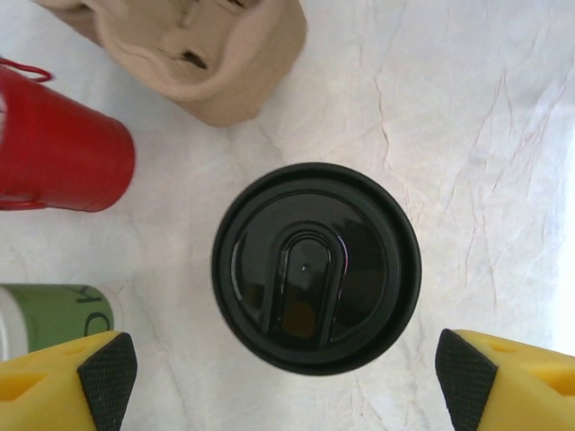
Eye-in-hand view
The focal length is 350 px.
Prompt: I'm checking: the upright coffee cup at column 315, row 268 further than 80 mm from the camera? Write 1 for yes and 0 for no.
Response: 1

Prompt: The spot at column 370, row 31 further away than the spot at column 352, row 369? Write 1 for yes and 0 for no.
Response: 1

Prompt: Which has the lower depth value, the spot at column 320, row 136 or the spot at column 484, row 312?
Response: Looks like the spot at column 484, row 312.

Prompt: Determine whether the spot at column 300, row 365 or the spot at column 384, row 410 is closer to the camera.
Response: The spot at column 300, row 365, it seems.

